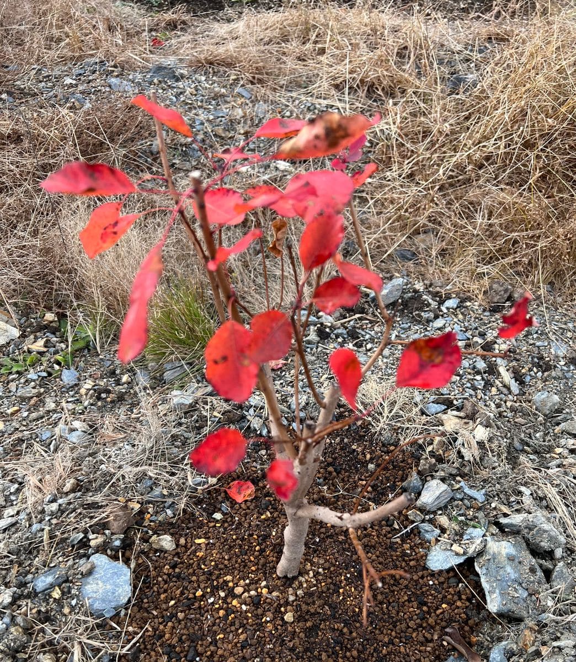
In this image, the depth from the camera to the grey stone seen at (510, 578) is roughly 37 inches.
